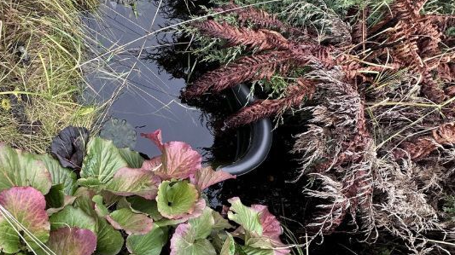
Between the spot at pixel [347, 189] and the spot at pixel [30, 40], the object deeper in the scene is the spot at pixel [30, 40].
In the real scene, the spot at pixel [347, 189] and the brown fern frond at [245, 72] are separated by 1.1 ft, point to point.
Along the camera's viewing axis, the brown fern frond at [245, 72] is 5.0 ft out.
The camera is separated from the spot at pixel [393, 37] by 5.1 ft.
